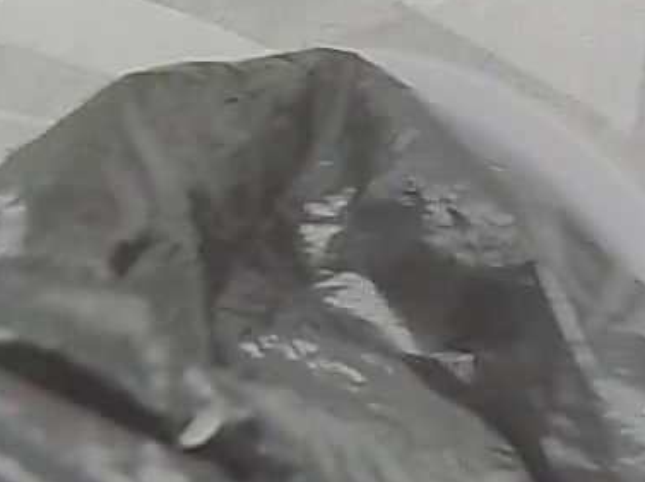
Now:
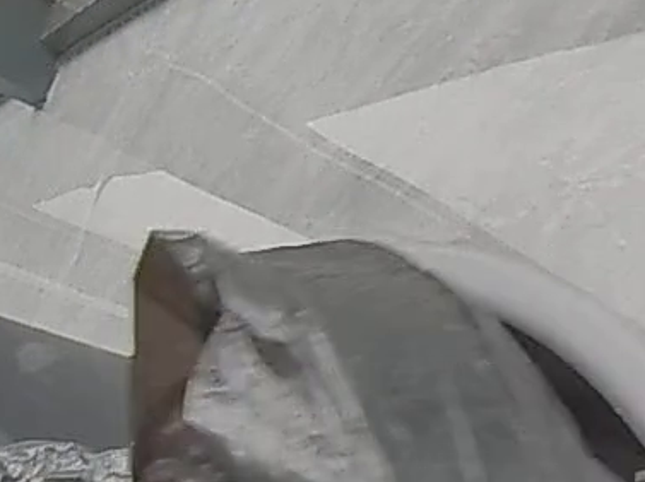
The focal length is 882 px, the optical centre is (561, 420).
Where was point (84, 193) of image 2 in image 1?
out of view
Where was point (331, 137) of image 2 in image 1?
out of view
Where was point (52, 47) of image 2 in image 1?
out of view
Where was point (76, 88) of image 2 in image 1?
out of view
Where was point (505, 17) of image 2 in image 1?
out of view
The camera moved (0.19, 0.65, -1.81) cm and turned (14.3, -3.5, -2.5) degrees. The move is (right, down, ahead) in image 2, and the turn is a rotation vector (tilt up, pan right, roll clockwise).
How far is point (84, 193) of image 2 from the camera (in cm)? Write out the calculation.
In image 1: out of view, so can't triangulate
Depth by eye ≈ 95.7 cm
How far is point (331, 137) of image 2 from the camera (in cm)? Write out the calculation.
In image 1: out of view, so can't triangulate
Depth by eye ≈ 64.7 cm
